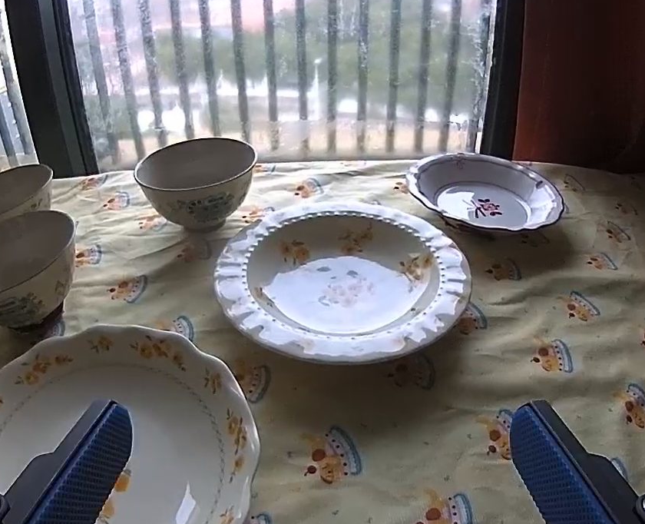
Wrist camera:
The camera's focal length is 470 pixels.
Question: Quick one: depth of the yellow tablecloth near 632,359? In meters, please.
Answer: From the viewpoint of this photo, the yellow tablecloth near 632,359 is 0.328m away.

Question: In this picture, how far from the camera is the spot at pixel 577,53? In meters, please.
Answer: Seen from the camera, the spot at pixel 577,53 lies at a depth of 0.529m.

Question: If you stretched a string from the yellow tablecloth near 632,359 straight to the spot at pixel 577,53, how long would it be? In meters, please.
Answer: Straight-line distance, the yellow tablecloth near 632,359 to the spot at pixel 577,53: 0.424m.

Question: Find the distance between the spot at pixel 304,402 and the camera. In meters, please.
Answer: The range from the camera to the spot at pixel 304,402 is 0.310m.

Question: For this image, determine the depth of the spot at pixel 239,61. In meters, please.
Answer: In camera coordinates, the spot at pixel 239,61 has a depth of 0.718m.

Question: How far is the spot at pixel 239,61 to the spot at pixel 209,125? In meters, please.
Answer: A straight line from the spot at pixel 239,61 to the spot at pixel 209,125 would be 0.127m long.

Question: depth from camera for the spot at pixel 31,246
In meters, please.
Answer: The picture puts the spot at pixel 31,246 at a depth of 0.388m.

